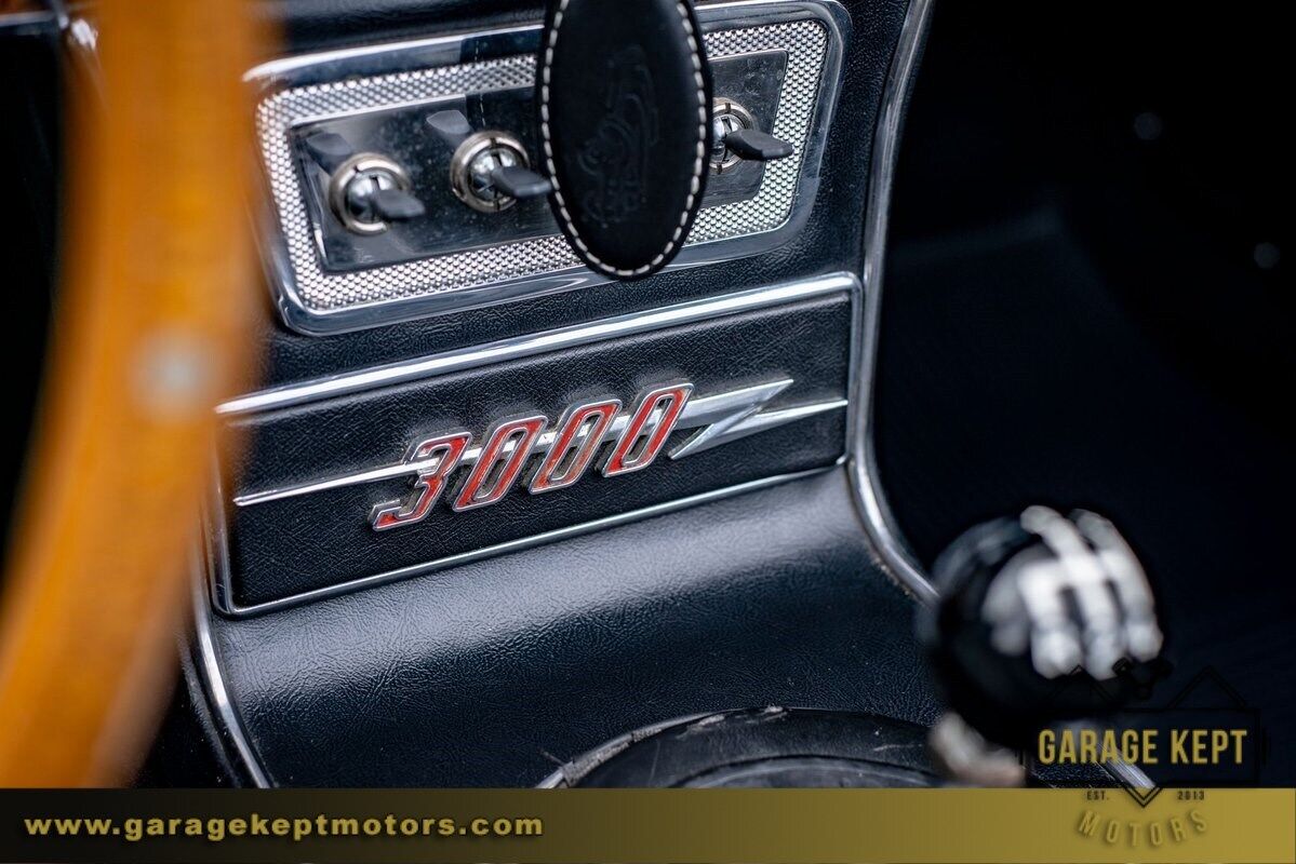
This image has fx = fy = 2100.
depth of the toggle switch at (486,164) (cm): 54
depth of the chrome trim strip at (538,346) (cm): 59
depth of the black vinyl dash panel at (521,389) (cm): 59
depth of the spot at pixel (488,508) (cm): 60
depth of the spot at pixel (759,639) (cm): 63
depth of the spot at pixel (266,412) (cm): 56
